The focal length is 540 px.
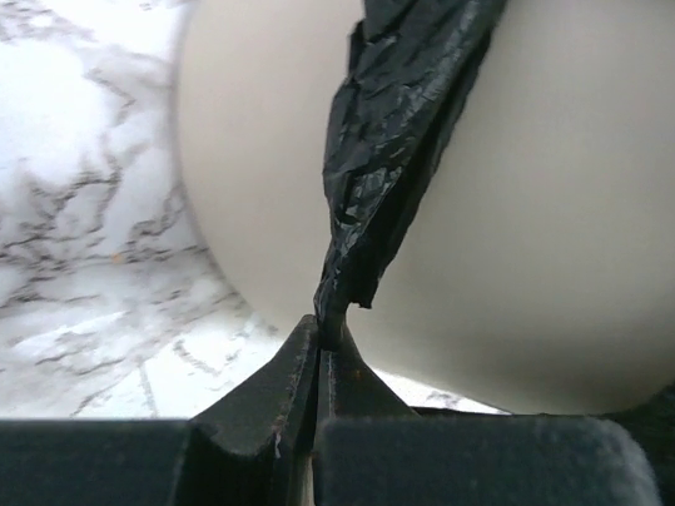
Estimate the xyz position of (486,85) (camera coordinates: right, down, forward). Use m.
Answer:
(0.034, -0.038, 0.124)

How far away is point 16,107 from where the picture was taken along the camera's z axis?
17.3 cm

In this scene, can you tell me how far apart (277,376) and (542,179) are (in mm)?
74

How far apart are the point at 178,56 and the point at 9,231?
0.298 ft

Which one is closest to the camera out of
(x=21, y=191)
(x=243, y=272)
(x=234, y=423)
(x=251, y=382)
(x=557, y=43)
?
(x=234, y=423)

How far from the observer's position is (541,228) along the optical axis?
4.93 inches

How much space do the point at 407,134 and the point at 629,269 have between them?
5.8 cm

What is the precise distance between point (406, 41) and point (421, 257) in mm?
55

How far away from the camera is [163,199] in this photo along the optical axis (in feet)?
0.695

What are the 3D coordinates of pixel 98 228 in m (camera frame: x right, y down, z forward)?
(-0.085, -0.009, 0.194)

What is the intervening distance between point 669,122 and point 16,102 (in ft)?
0.601

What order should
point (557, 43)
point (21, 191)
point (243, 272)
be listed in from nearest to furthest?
1. point (557, 43)
2. point (21, 191)
3. point (243, 272)

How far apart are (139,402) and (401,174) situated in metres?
0.145

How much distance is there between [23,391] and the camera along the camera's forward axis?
17.8cm

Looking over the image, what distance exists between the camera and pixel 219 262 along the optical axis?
22.7 cm

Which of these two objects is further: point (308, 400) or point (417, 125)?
point (417, 125)

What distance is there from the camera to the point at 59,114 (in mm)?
183

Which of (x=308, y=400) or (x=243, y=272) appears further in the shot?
(x=243, y=272)

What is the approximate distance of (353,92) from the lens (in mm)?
125

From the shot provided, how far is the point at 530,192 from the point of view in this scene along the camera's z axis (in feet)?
0.409

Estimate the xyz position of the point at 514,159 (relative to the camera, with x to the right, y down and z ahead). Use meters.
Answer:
(0.041, -0.022, 0.125)

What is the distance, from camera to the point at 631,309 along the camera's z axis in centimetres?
12.0

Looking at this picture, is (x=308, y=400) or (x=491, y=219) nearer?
(x=308, y=400)
